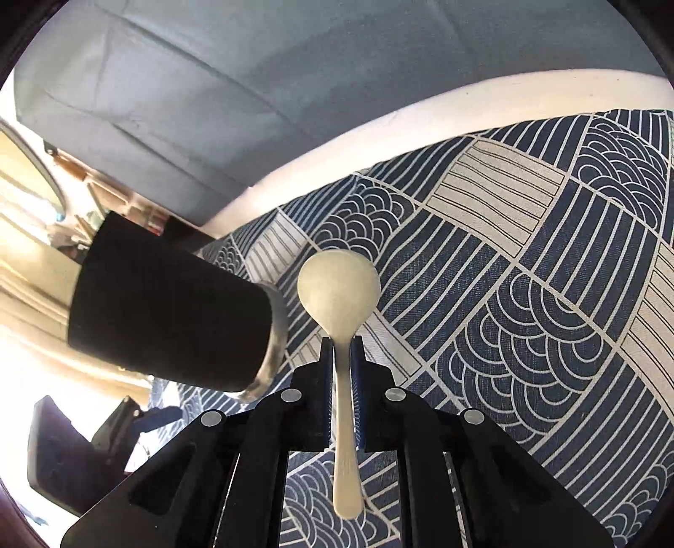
<question>Estimate depth: point <372, 138>.</question>
<answer>From the lens, point <372, 138> is about 224 millimeters away.</answer>
<question>Estimate depth: point <512, 469>.</question>
<answer>From the lens, point <512, 469> is about 44 millimeters away.</answer>
<question>Estimate depth: point <418, 205>.</question>
<answer>From the lens, point <418, 205> is about 164 millimeters away.</answer>
<question>Estimate depth: point <488, 102>.</question>
<answer>From the lens, point <488, 102> is about 149 millimeters away.</answer>
<question>Estimate depth: point <327, 184>.</question>
<answer>From the lens, point <327, 184> is about 241 millimeters away.</answer>
<question>Estimate depth: point <373, 493>.</question>
<answer>From the lens, point <373, 493> is about 106 millimeters away.</answer>
<question>Give the depth of point <442, 362> relative to the camera.</question>
<answer>Measured from the camera, point <442, 362> is 119 millimeters away.</answer>
